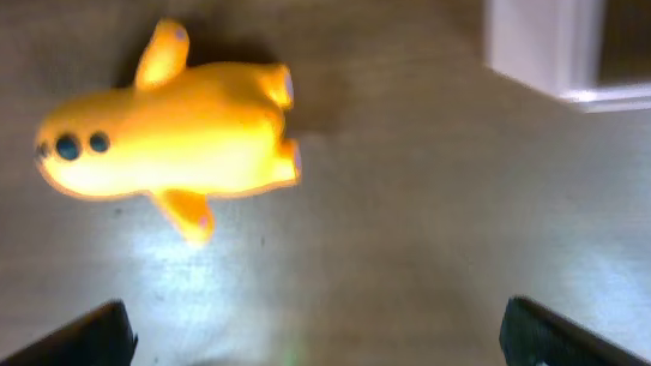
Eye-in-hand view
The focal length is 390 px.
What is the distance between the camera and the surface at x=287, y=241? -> From the viewpoint of this photo, the surface at x=287, y=241 is 26.2 cm away.
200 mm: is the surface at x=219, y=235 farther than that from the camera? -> Yes.
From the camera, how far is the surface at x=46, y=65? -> Measured from the camera, the surface at x=46, y=65 is 24.3 cm away.
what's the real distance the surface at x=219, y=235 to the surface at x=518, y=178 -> The vector from the surface at x=219, y=235 to the surface at x=518, y=178 has a length of 19.3 cm.
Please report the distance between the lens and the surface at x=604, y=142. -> Measured from the camera, the surface at x=604, y=142 is 20.6 cm away.
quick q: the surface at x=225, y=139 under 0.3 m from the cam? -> Yes.
